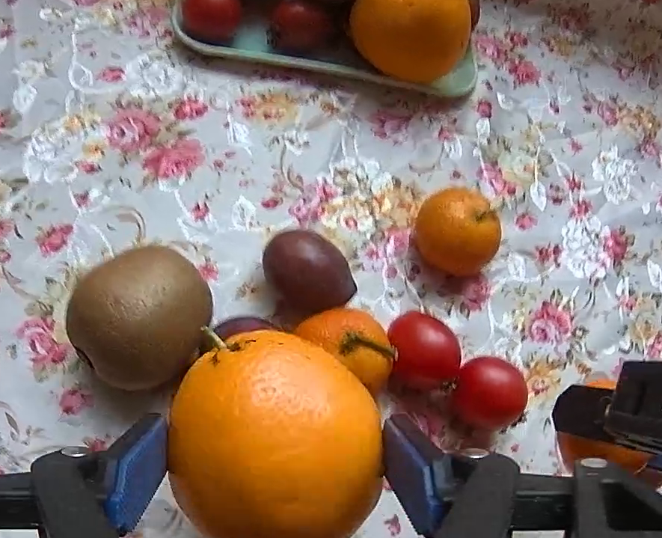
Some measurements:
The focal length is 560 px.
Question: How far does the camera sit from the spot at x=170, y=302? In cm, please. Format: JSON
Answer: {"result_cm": 19.8}

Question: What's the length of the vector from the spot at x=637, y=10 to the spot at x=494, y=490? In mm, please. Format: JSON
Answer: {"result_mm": 446}

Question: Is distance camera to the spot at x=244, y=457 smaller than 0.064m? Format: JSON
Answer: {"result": false}

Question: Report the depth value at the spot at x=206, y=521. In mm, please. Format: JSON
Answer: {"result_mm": 122}

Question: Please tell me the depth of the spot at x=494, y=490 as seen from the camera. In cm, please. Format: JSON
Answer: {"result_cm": 8.7}

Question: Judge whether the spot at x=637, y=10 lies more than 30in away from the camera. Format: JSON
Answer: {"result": false}

